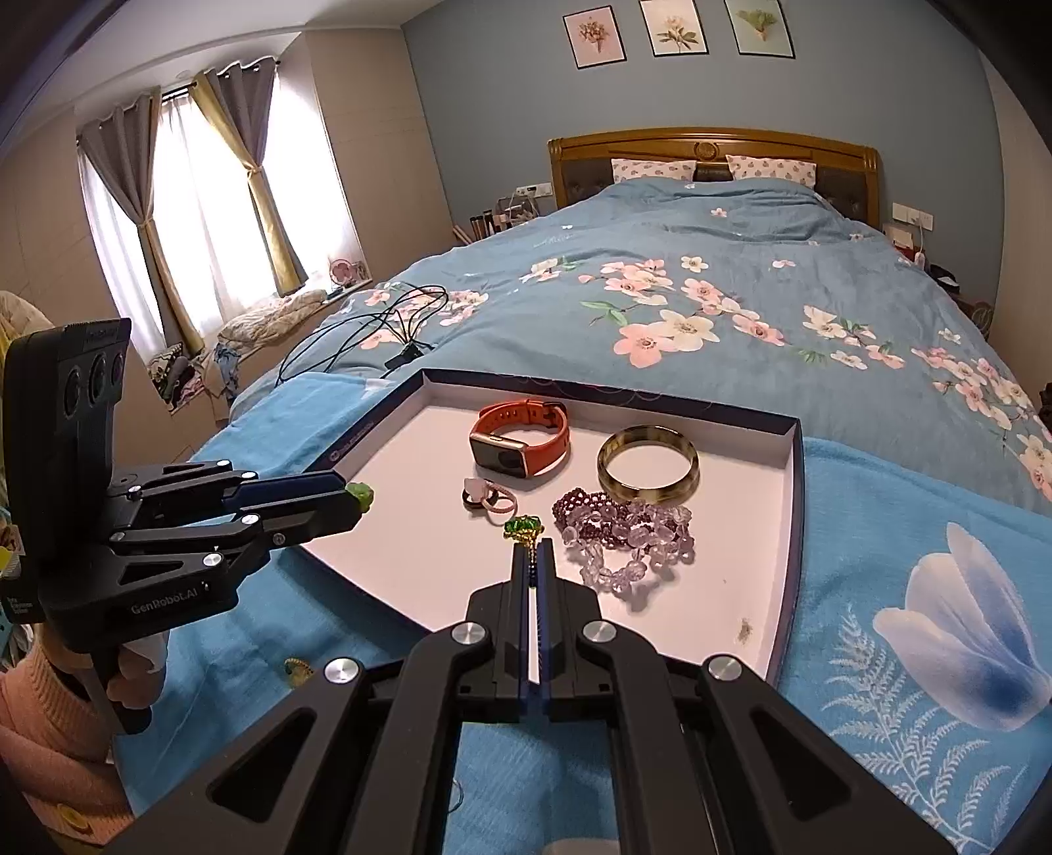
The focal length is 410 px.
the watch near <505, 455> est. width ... 6.3 centimeters.
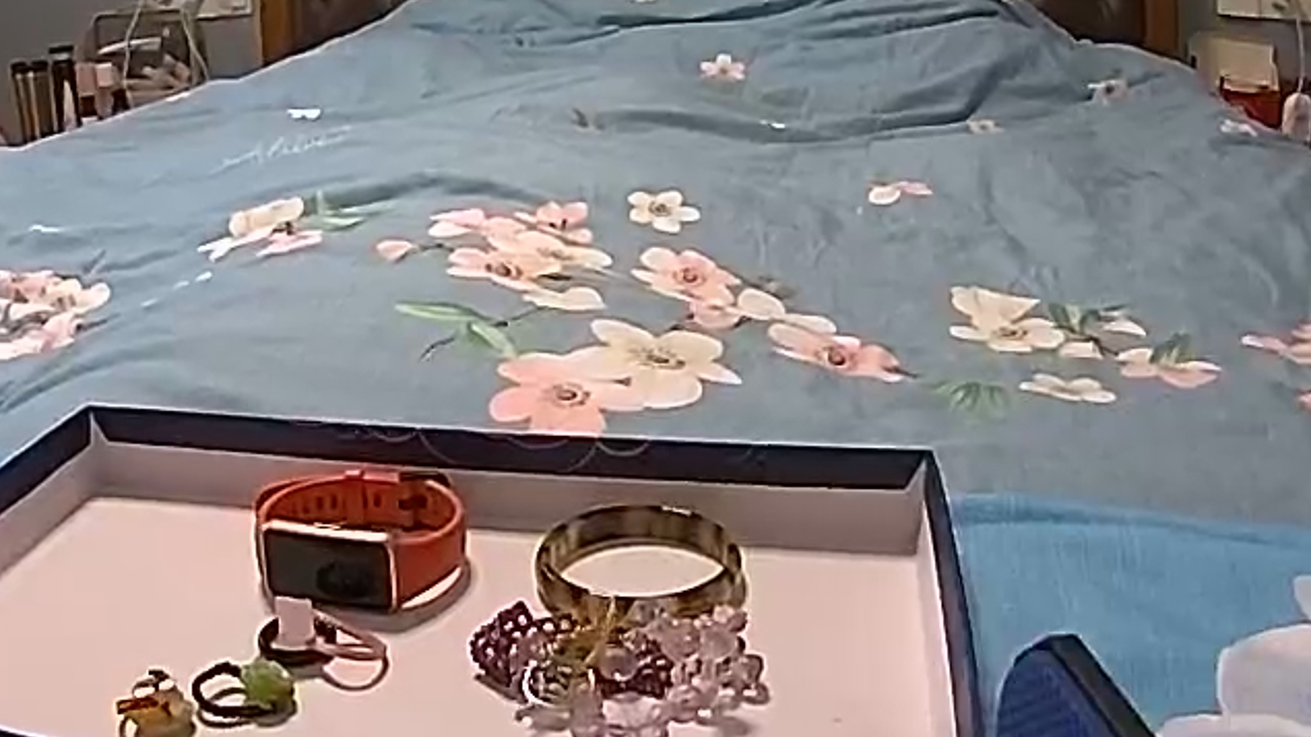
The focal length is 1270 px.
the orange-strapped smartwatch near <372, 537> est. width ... 6.2 centimeters.
